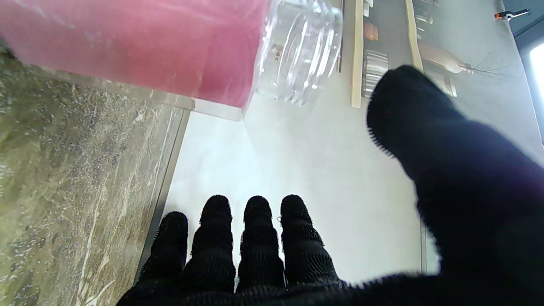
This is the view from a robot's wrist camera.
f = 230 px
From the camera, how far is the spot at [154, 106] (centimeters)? 28.9 centimeters
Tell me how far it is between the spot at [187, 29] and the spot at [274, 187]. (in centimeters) 48.4 centimeters
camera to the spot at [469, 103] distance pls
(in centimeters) 69.2 centimeters
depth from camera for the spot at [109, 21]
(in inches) 3.1 inches
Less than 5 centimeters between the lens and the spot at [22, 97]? no
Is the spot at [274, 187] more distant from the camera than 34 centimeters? yes
